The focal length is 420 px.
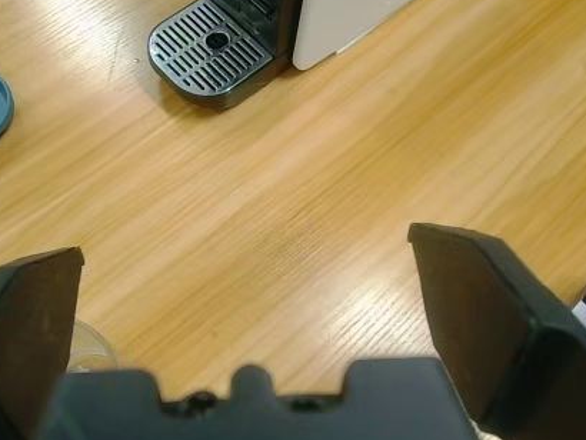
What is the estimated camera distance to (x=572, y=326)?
76mm

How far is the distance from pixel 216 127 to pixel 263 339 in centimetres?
17.2

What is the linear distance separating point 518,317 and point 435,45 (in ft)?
1.26

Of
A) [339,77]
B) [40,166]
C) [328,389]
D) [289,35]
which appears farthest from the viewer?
[339,77]

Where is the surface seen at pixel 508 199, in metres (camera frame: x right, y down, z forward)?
(0.165, -0.014, 0.357)

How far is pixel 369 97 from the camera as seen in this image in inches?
14.93

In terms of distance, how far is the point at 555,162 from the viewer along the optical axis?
0.38m

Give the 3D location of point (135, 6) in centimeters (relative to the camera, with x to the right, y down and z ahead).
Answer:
(-13.8, -18.5, 38.4)

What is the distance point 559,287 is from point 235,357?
24.2 centimetres

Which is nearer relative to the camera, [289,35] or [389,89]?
[289,35]

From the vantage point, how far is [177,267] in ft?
0.95

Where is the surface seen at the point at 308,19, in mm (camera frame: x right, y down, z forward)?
(9, -140, 326)

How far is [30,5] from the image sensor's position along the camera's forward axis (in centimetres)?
36.8

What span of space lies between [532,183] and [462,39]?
0.15m

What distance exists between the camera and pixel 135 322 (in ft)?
0.89

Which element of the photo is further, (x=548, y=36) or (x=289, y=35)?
(x=548, y=36)

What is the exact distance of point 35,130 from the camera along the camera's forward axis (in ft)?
1.04

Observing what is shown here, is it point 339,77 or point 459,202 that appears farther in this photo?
point 339,77

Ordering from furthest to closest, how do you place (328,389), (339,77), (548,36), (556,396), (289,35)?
(548,36) → (339,77) → (289,35) → (328,389) → (556,396)

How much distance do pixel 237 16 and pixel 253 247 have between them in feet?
0.60

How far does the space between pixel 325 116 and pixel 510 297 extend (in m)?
0.30

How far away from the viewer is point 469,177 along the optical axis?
1.181 ft

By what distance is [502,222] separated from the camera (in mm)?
347
